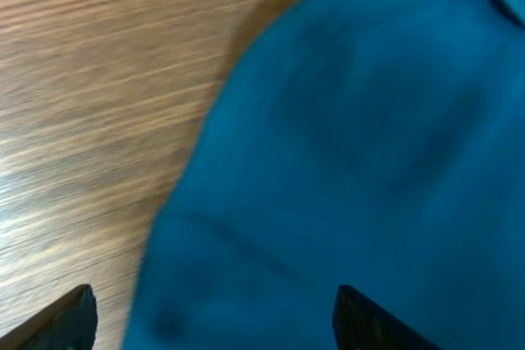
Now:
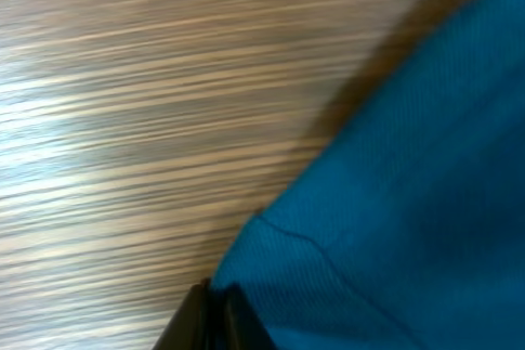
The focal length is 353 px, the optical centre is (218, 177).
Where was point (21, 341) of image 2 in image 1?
out of view
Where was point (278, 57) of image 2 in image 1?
[68, 131]
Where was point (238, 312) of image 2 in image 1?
on the gripper
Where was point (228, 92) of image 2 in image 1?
[35, 163]
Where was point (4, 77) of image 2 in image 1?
out of view
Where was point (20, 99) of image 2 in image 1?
out of view
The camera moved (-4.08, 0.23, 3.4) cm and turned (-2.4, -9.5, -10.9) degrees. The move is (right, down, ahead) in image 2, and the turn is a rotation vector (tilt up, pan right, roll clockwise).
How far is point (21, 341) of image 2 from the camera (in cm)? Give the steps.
Match in image 1: out of view, so can't triangulate
Depth by eye ≈ 10.0 cm
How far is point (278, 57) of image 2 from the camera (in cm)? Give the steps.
Match in image 1: (68, 131)
Lens distortion: small
Corrected for the turn = (68, 131) rotated by (2.4, 9.5, 10.9) degrees = (144, 98)
Shift in x = 144 - 278 = -134 px
Pixels from centre = 144 - 218 = -74 px
Depth = (focal length × move right - pixels from centre × move ahead) / shift = (353 × (-4.08) - (-74) × 3.4) / (-134) = (-1440.24 - (-251.6)) / (-134) = -1188.64 / (-134) = 8.9 cm
